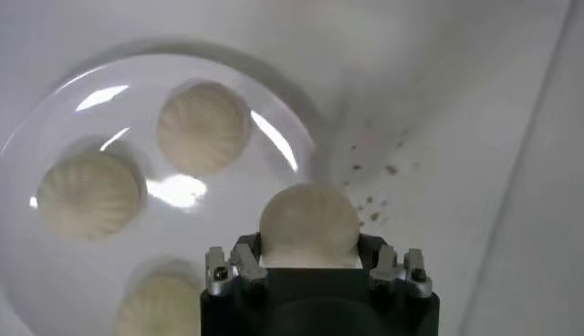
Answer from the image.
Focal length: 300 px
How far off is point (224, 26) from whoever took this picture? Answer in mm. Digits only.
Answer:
300
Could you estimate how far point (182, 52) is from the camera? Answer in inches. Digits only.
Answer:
11.7
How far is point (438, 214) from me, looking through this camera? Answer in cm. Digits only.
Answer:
35.1
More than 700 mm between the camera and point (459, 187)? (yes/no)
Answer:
No
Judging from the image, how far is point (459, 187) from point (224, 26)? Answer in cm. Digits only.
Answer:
31.6
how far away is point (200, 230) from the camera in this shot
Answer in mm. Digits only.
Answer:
314
